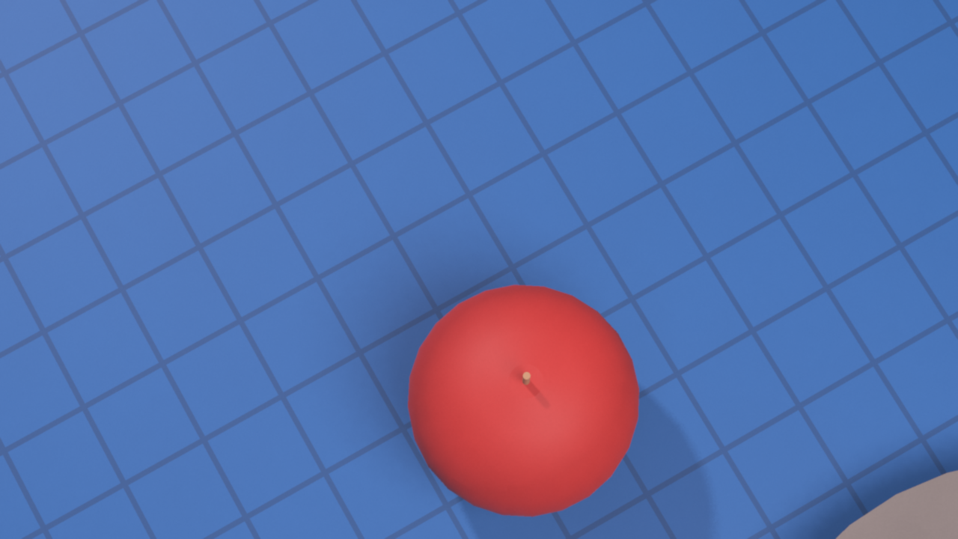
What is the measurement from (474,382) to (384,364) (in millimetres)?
83

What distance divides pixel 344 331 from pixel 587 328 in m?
0.110

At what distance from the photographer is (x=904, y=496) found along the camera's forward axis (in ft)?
2.205

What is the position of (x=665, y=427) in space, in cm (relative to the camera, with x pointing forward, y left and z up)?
(70.3, -7.0, -5.9)

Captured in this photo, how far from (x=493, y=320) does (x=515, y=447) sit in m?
0.044

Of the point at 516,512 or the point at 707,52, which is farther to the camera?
the point at 707,52

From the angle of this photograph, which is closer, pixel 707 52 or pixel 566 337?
pixel 566 337

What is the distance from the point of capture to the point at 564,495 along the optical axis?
64.4 cm

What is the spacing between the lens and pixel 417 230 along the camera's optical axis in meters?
0.721

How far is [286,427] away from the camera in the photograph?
0.703 m

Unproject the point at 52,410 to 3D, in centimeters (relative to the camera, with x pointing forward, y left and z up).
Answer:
(70.4, 16.0, -5.3)

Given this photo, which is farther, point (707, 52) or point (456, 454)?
point (707, 52)

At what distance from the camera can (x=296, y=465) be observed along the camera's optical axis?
0.699 m

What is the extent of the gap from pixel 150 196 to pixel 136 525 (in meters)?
0.126

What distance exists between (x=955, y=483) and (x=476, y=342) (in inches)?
7.22

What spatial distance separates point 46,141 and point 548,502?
24.6cm

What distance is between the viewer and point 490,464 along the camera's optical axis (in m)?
0.634

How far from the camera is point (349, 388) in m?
0.706

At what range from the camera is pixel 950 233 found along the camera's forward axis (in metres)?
0.721

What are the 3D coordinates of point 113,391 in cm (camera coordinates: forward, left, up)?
(70.6, 13.8, -4.6)

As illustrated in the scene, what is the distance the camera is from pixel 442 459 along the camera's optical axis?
2.115ft
